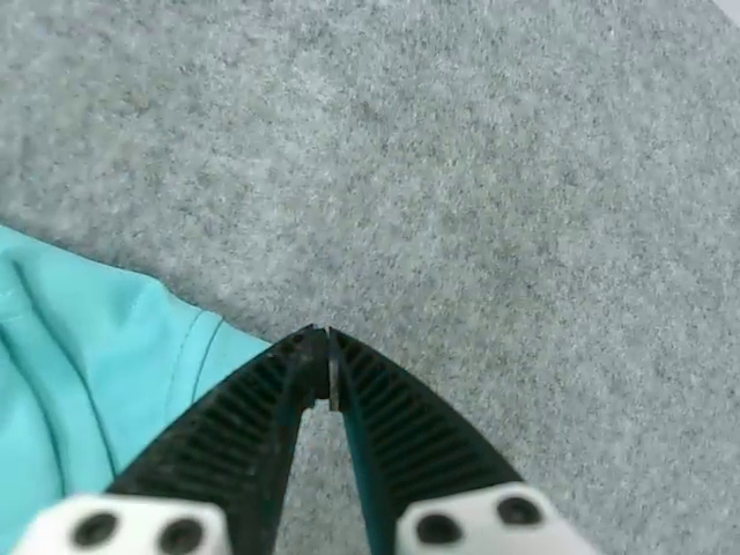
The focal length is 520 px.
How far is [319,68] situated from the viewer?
0.191m

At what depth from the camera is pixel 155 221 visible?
0.171m

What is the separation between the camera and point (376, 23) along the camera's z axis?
199mm

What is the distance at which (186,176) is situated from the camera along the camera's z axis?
175 millimetres

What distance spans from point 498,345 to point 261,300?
9.5cm

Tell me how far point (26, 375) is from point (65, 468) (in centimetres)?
3.0

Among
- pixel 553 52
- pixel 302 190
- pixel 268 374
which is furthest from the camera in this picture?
pixel 553 52

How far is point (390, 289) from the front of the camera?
196 millimetres

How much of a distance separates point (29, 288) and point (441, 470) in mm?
130

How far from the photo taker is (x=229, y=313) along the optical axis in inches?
6.99

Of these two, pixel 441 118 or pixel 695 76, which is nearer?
pixel 441 118

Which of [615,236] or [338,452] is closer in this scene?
[338,452]

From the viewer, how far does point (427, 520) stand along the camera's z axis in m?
0.076

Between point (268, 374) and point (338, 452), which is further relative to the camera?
point (338, 452)

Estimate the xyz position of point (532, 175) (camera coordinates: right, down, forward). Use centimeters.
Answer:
(7.0, -4.0, 21.7)

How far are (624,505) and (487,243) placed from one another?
5.08 inches

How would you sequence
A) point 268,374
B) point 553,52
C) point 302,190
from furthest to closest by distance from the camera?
point 553,52, point 302,190, point 268,374

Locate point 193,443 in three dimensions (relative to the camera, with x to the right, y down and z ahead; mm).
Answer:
(-29, 30, 91)

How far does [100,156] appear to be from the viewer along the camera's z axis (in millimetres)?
167

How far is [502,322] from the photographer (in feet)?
0.690

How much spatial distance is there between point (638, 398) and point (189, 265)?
0.195 meters

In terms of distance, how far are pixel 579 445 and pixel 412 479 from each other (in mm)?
161

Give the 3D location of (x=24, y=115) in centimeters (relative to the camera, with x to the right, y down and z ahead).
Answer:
(-10.4, -4.8, 16.2)
